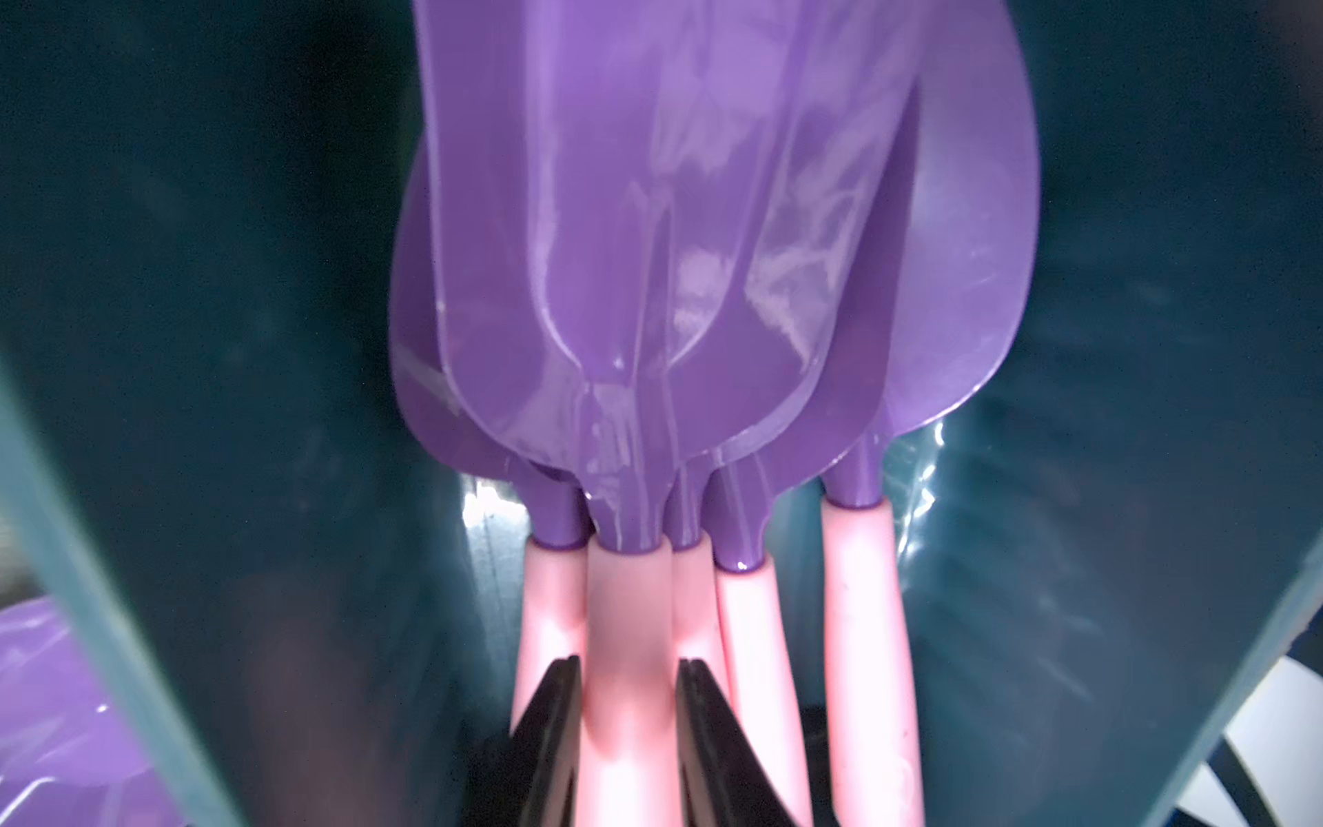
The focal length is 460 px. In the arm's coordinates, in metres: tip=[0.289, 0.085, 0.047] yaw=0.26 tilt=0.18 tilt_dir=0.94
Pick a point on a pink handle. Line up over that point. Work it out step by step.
Pink handle: at (870, 673)
Going straight down, the gripper lands at: (640, 681)
Error right in the image ≈ 0.059 m
Error up in the image ≈ -0.015 m
Image right, in the arm's axes = (cos(yaw), sin(yaw)) = (cos(0.26), sin(0.26)) = (0.966, 0.257)
Image up, in the arm's axes = (-sin(yaw), cos(yaw)) = (-0.257, 0.966)
Move = error right · image right + error up · image up = 0.059 · (0.966, 0.257) + (-0.015) · (-0.257, 0.966) = (0.061, 0.001) m
New position = tip + move = (0.289, 0.085) + (0.061, 0.001) = (0.350, 0.086) m
Distance to move = √(0.061² + 0.001²) = 0.061 m
Lined up before the move (within 0.02 m)? 0.061 ≥ 0.02, so no
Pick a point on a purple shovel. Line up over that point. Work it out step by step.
Purple shovel: at (98, 797)
Going straight down, the gripper lands at: (640, 681)
Error right in the image ≈ -0.146 m
Error up in the image ≈ -0.058 m
Image right, in the arm's axes = (cos(yaw), sin(yaw)) = (cos(0.26), sin(0.26)) = (0.966, 0.257)
Image up, in the arm's axes = (-sin(yaw), cos(yaw)) = (-0.257, 0.966)
Move = error right · image right + error up · image up = -0.146 · (0.966, 0.257) + (-0.058) · (-0.257, 0.966) = (-0.126, -0.094) m
New position = tip + move = (0.289, 0.085) + (-0.126, -0.094) = (0.163, -0.009) m
Distance to move = √((-0.126)² + (-0.094)²) = 0.157 m
Lined up before the move (within 0.02 m)? 0.157 ≥ 0.02, so no
